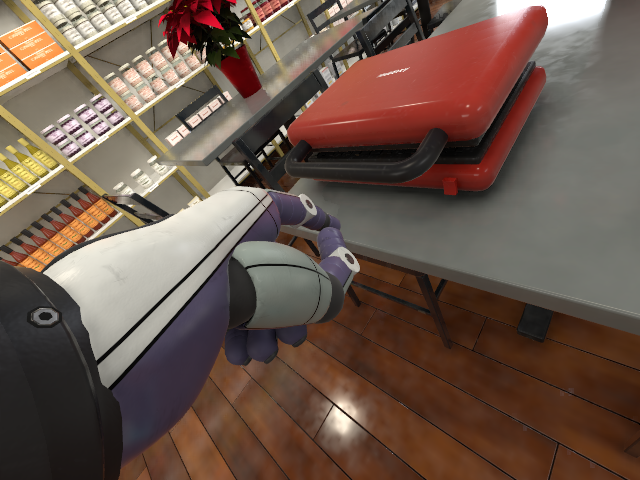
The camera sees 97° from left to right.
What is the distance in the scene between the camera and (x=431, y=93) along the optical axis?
0.973 feet

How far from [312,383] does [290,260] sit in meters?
1.121

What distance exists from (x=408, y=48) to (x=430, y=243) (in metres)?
0.315

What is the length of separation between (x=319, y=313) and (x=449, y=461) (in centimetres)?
92.7

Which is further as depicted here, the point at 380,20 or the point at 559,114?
the point at 380,20

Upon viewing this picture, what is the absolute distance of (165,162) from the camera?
135.8 centimetres

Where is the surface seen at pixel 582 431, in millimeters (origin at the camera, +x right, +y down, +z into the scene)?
(636, 464, 682)

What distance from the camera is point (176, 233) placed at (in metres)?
0.072

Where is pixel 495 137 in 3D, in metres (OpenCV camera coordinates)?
(0.198, -0.116, 0.317)

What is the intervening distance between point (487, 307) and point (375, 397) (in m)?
0.490

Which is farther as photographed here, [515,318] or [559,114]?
[515,318]

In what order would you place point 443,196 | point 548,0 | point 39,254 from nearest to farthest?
1. point 443,196
2. point 548,0
3. point 39,254

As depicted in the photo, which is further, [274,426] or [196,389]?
[274,426]

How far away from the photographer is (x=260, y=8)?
7.266ft

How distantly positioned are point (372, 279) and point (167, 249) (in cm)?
124.7

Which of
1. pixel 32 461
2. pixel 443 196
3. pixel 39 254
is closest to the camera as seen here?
pixel 32 461

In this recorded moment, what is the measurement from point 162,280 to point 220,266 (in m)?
0.016

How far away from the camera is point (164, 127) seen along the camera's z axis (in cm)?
220.9

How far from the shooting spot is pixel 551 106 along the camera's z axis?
0.377 m

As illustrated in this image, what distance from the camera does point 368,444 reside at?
0.863 m

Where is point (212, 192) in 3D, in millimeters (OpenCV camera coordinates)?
(-933, -412, 2442)

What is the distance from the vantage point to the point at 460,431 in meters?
0.785

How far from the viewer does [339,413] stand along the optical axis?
0.959m
